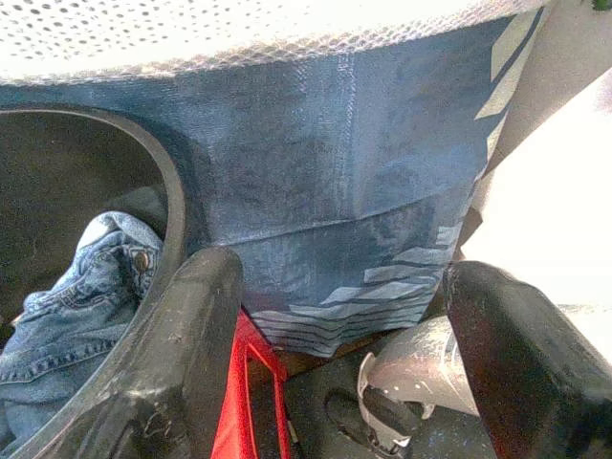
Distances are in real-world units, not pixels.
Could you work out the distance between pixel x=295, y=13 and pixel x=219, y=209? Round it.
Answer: 21 centimeters
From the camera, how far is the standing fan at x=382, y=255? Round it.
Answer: not in frame
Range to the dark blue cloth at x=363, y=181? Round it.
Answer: 44 centimeters
